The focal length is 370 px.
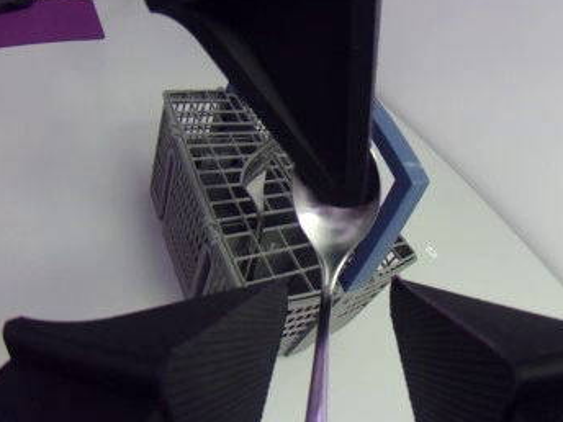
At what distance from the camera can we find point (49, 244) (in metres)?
0.298

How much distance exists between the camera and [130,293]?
0.301m

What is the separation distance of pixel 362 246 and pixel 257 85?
0.122m

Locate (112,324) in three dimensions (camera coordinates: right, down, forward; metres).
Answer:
(-0.037, 0.025, 0.072)

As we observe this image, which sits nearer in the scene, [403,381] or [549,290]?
[403,381]

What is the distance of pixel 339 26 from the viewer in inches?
4.19

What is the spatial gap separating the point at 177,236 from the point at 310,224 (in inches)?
7.21

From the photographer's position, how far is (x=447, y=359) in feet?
0.227

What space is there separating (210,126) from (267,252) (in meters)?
0.147

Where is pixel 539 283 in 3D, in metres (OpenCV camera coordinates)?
(0.439, 0.136, 0.524)

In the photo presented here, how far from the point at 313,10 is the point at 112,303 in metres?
0.279

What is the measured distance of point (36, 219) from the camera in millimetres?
307

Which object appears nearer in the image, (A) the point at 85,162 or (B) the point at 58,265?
(B) the point at 58,265

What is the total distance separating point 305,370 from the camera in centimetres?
30.8

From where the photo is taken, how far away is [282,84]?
124 millimetres

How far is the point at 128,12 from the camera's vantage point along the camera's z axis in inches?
26.89

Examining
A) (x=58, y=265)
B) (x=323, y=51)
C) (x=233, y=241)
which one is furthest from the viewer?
(x=58, y=265)
